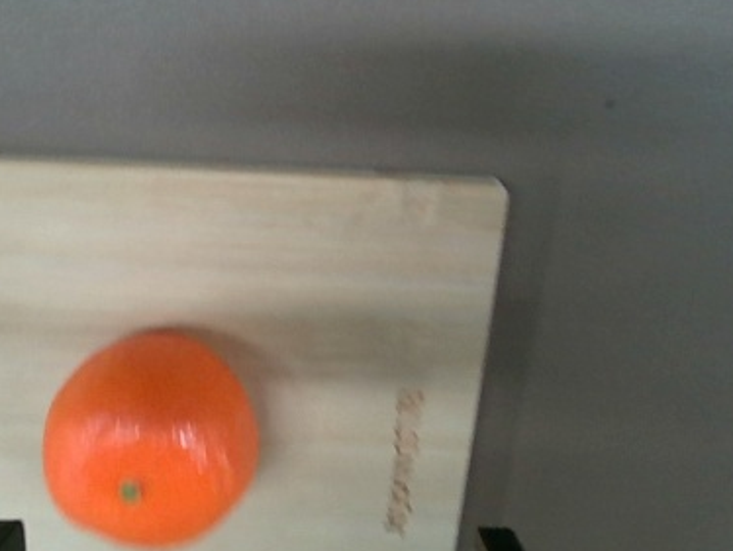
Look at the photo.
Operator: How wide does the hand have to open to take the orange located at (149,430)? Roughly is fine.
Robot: 74mm
